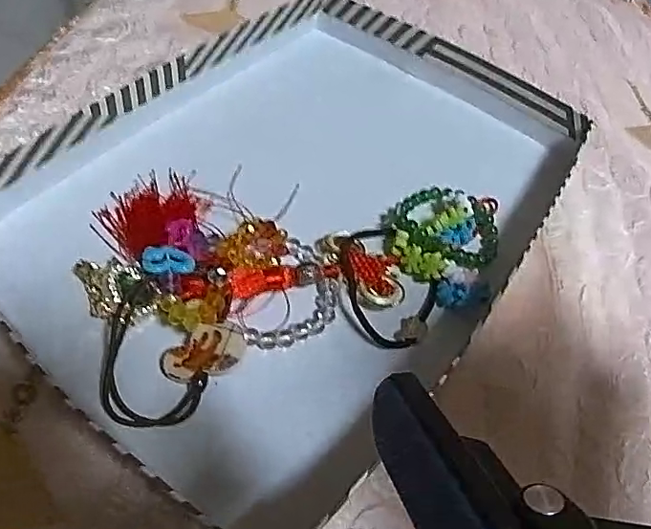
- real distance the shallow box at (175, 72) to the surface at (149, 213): 9.7 cm
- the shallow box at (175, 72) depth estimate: 33.1 cm
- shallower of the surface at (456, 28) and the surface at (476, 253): the surface at (476, 253)
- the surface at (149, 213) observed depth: 29.2 cm
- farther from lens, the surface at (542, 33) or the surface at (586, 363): the surface at (542, 33)
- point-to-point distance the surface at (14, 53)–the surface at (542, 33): 75.8 cm
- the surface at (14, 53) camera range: 78.5 cm
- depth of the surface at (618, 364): 28.1 cm
